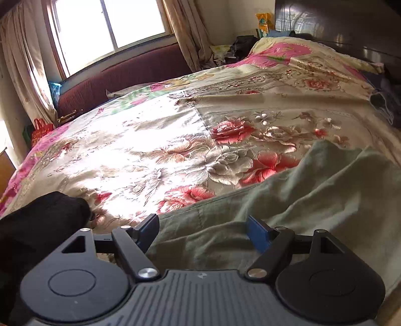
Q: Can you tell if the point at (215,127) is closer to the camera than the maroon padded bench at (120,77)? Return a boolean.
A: true
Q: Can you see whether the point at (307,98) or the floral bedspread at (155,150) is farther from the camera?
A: point at (307,98)
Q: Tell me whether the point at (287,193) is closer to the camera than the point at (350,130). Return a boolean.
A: true
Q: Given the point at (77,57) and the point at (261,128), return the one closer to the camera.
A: point at (261,128)
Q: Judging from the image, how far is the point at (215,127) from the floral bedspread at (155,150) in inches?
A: 5.0
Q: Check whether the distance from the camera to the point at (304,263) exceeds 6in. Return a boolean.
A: false
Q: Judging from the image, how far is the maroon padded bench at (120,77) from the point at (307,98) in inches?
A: 73.0
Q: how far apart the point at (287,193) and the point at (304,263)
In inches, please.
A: 4.8
